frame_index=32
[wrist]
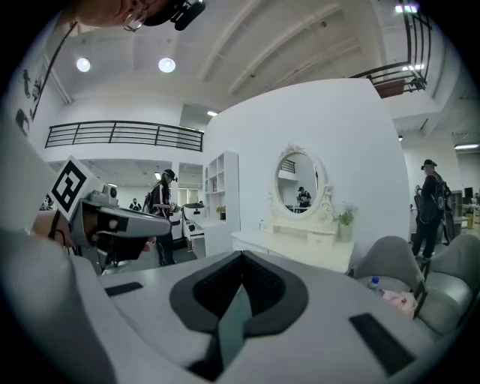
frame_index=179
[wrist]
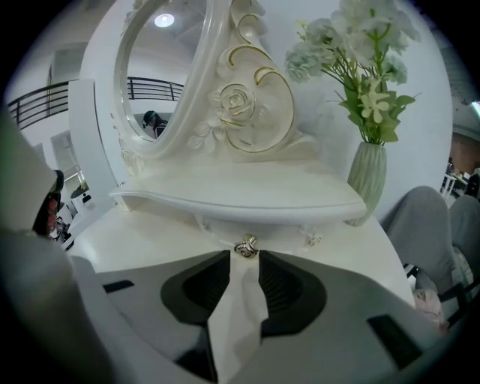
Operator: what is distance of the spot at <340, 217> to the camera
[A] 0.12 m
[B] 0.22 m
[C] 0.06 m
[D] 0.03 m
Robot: [C]
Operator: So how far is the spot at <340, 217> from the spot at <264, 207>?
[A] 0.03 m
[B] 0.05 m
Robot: [B]
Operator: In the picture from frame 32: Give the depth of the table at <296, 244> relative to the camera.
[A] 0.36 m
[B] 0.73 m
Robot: [B]
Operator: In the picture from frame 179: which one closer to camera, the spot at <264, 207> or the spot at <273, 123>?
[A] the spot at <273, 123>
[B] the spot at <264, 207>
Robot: [B]
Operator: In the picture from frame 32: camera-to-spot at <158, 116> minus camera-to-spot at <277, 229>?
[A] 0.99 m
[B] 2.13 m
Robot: [B]
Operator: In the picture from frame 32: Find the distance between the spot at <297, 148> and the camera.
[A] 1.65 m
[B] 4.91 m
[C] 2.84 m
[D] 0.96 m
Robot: [D]
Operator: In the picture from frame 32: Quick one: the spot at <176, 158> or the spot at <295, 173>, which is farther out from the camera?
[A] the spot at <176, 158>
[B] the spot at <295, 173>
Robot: [A]
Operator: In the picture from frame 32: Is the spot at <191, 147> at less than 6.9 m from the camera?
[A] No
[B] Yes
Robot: [B]
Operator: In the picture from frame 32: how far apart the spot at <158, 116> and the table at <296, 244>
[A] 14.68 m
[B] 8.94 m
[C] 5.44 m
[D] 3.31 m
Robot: [C]
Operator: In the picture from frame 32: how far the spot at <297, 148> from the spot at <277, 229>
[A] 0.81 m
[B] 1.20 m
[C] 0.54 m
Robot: [A]
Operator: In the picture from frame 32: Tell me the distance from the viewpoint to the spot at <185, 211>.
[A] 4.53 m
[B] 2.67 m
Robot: [B]
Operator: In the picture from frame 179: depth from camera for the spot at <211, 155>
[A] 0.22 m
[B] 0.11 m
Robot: [A]
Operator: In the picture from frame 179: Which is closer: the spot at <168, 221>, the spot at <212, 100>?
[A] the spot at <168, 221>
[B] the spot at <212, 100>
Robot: [B]
